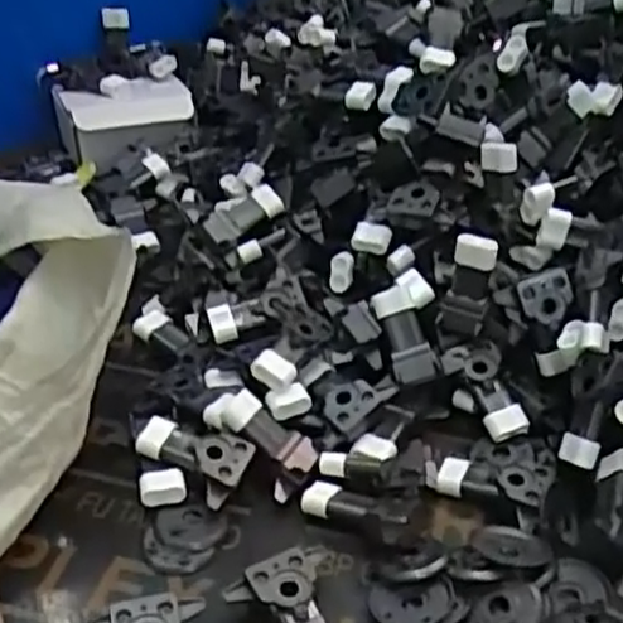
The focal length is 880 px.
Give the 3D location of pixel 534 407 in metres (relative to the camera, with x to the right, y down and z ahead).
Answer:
(0.143, 0.062, 0.561)

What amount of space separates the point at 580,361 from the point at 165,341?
0.286 metres

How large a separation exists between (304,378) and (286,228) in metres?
0.138

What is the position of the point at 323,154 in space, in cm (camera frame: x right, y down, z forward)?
(0.9, -12.2, 68.6)

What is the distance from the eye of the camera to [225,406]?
1.777 feet

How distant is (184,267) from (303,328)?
12.3 centimetres

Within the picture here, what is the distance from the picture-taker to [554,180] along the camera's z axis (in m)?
0.592

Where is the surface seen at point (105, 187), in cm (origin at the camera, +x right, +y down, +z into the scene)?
(-18.9, -11.4, 80.6)

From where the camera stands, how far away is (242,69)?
32.47 inches

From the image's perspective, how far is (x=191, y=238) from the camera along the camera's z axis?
2.266 ft

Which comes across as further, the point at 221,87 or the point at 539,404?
the point at 221,87

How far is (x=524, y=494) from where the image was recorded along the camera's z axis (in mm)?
508

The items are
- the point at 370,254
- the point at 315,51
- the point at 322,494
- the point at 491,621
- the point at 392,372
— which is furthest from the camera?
the point at 315,51

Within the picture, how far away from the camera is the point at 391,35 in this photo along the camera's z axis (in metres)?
0.724

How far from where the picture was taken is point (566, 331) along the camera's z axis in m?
0.550

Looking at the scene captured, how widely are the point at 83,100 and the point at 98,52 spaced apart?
0.291 feet

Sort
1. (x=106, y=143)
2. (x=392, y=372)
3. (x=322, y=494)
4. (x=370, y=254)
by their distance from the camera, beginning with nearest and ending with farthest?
(x=322, y=494)
(x=392, y=372)
(x=370, y=254)
(x=106, y=143)

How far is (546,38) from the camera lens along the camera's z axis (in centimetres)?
66.0

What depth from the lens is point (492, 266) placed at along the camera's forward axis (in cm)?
56.6

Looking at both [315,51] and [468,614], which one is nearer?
[468,614]

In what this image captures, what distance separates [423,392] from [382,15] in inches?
13.66

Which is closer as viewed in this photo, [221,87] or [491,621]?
[491,621]

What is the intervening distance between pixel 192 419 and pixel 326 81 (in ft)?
1.004
